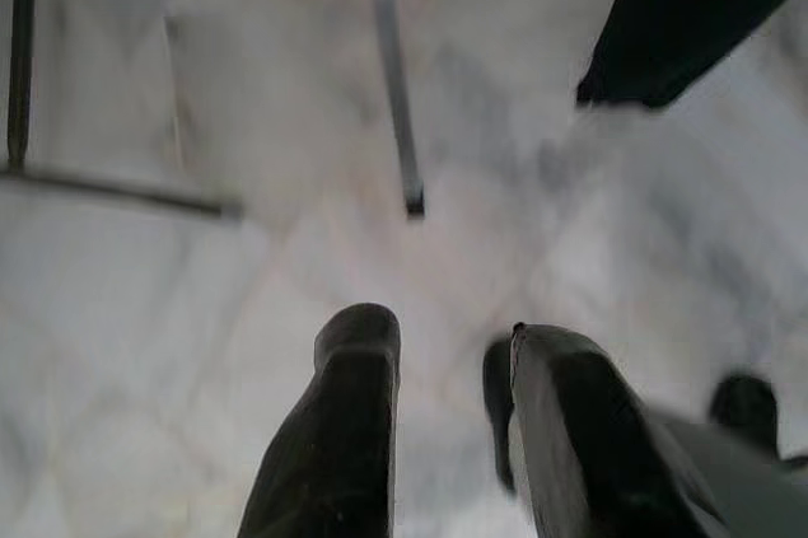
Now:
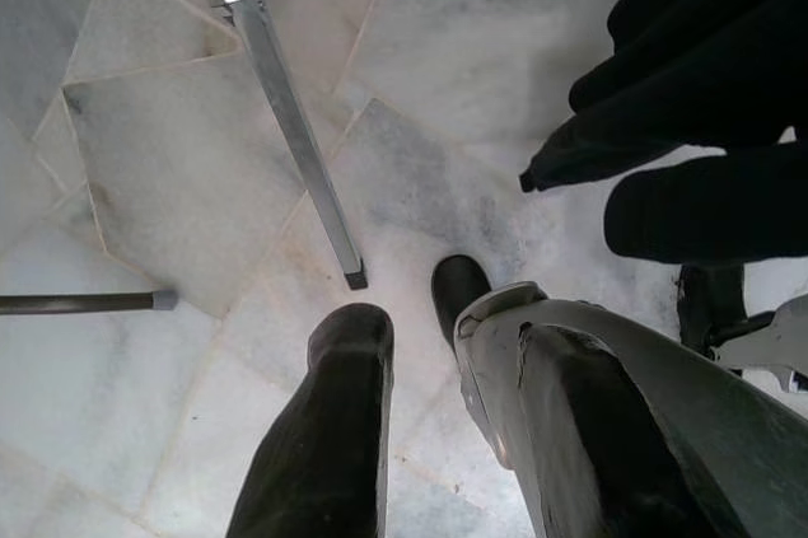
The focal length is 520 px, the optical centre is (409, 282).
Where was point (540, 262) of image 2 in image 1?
[593, 208]
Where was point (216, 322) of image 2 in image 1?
[276, 240]
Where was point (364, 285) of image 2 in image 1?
[422, 215]
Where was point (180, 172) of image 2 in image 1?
[260, 97]
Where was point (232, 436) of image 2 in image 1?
[276, 353]
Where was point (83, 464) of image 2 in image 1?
[129, 368]
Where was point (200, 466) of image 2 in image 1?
[242, 380]
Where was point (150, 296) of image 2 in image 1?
[218, 212]
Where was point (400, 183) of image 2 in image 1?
[464, 123]
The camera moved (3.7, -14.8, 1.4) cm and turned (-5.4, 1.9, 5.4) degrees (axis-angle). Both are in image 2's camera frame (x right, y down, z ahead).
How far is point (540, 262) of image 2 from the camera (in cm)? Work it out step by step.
Same point in image 1: (593, 208)
Lens distortion: small
With the camera's turn undone = (593, 208) rotated by (5.4, -1.9, -5.4) degrees = (567, 142)
Shift in y = 142 − 262 = -120 px
Pixels from centre = 142 − 282 = -140 px
Depth = (focal length × move down − pixels from centre × move ahead) ÷ shift = (520 × (-14.8) − (-140) × 1.4) ÷ (-120) = (-7696 − (-196)) ÷ (-120) = -7500 ÷ (-120) = 62.5 cm
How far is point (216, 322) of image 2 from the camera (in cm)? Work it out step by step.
Same point in image 1: (276, 240)
Lens distortion: small
With the camera's turn undone = (276, 240) rotated by (5.4, -1.9, -5.4) degrees = (250, 203)
Shift in y = 203 − 322 = -119 px
Pixels from centre = 203 − 282 = -79 px
Depth = (focal length × move down − pixels from centre × move ahead) ÷ shift = (520 × (-14.8) − (-79) × 1.4) ÷ (-119) = (-7696 − (-110.6)) ÷ (-119) = -7585.4 ÷ (-119) = 63.7 cm
